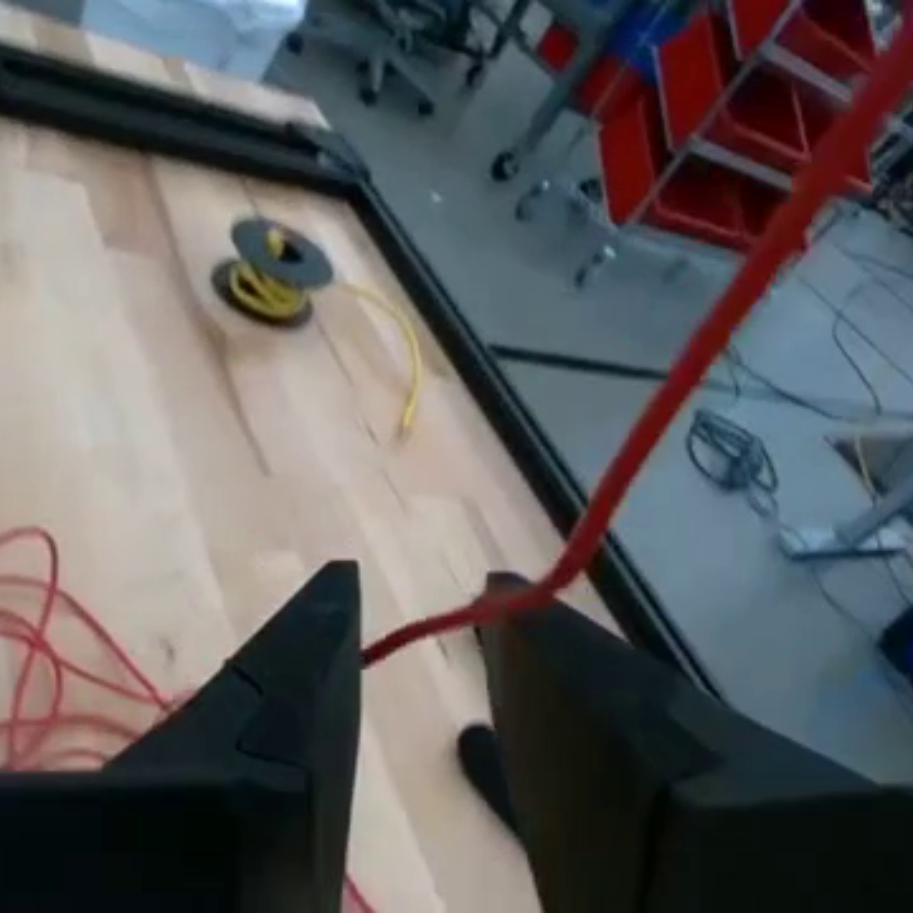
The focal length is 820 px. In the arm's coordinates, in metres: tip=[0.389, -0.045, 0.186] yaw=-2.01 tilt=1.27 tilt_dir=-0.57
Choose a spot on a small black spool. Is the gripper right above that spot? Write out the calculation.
Small black spool: pixel (303, 267)
Where the gripper would land: below the picture
Gap right in the picture ≈ 0.021 m
Gap up in the picture ≈ 0.384 m
Picture right, in the arm's axes = (cos(yaw), sin(yaw)) = (cos(-2.01), sin(-2.01)) = (-0.425, -0.905)
Picture up, in the arm's axes = (-sin(yaw), cos(yaw)) = (0.905, -0.425)
Move = gap right × picture right + gap up × picture up = 0.021 × (-0.425, -0.905) + 0.384 × (0.905, -0.425) = (0.339, -0.182) m
New position = tip + move = (0.389, -0.045) + (0.339, -0.182) = (0.728, -0.227) m
Distance to move = √(0.339² + (-0.182)²) = 0.385 m
Lined up (within 0.02 m)? 0.385 ≥ 0.02, so no
